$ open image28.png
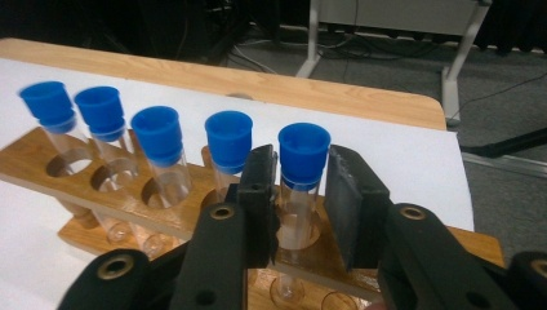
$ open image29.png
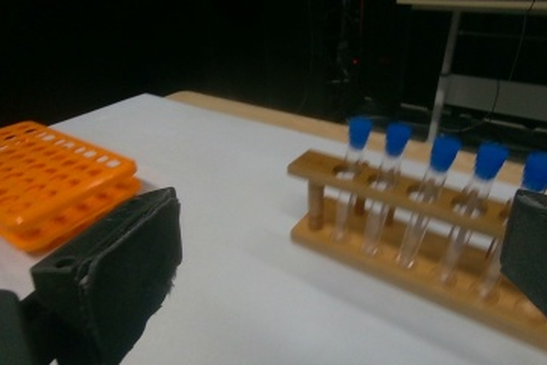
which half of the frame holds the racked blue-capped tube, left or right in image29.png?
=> Right
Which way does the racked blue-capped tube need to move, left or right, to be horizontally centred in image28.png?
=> Right
